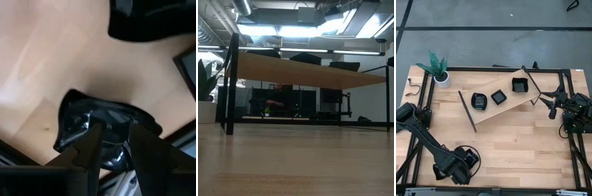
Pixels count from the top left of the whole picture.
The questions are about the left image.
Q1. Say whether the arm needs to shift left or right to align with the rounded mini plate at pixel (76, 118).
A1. From what I can see, left.

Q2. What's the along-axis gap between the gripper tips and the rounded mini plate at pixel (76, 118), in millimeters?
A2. Around 74 millimeters forward.

